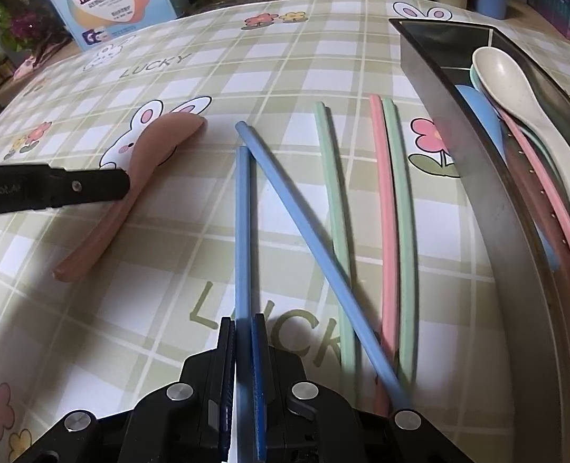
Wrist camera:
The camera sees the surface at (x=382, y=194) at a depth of 6.1 in.
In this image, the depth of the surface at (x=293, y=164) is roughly 7.1 in.
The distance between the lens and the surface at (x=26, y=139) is 11.8 in.
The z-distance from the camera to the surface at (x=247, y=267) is 5.6 in.
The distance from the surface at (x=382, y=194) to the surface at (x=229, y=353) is 4.1 in.
